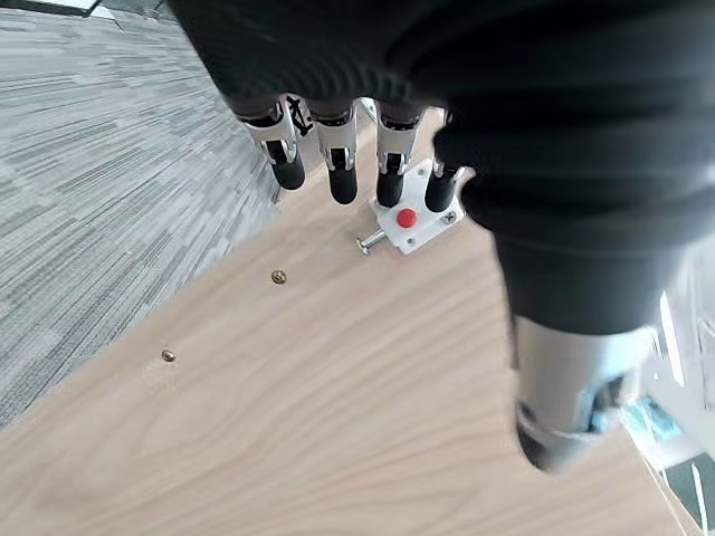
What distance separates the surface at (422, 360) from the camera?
7.3 inches

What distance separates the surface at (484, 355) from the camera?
7.1 inches

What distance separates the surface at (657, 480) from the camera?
7.7 inches

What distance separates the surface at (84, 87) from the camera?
49.6 inches

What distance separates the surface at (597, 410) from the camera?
2.7 inches

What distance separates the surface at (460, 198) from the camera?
2.5 inches

